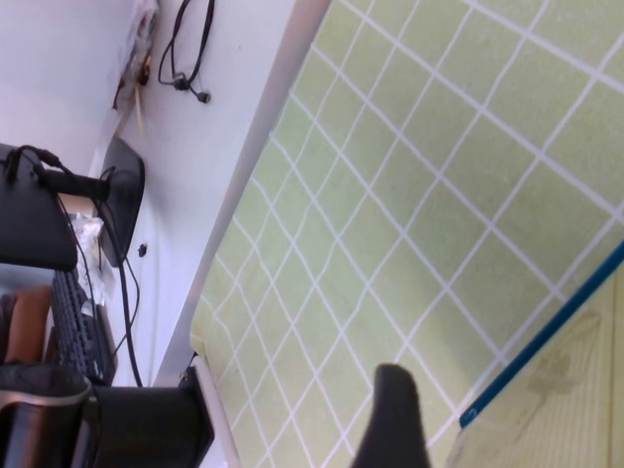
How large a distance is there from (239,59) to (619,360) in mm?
483

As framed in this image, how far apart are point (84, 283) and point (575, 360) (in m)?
0.811

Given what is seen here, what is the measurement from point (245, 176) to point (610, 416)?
419 millimetres

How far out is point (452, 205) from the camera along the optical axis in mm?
318

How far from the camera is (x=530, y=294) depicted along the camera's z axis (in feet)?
0.885

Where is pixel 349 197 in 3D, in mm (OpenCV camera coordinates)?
(25, -24, 397)

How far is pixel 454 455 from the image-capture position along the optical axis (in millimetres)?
289

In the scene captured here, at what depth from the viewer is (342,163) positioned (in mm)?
411

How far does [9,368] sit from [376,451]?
45.5 cm

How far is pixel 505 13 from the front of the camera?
312 millimetres

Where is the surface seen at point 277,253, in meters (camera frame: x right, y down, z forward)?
(-0.027, 0.015, 0.464)

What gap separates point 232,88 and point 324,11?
14.1 centimetres

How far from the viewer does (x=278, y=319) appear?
17.61 inches

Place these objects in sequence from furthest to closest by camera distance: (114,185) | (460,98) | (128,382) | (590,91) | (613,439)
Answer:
(114,185) → (128,382) → (460,98) → (590,91) → (613,439)

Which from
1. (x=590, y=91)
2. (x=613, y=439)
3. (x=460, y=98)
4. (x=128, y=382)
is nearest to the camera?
(x=613, y=439)

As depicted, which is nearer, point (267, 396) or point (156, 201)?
point (267, 396)

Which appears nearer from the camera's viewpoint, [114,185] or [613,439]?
[613,439]

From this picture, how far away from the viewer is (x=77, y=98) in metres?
1.014

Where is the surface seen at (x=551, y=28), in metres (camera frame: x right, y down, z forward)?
(0.111, -0.096, 0.286)

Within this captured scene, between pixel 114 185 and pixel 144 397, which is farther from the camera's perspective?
pixel 114 185

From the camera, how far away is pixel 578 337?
23.9 cm

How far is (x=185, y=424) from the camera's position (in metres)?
0.495

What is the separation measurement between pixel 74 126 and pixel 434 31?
0.838 m
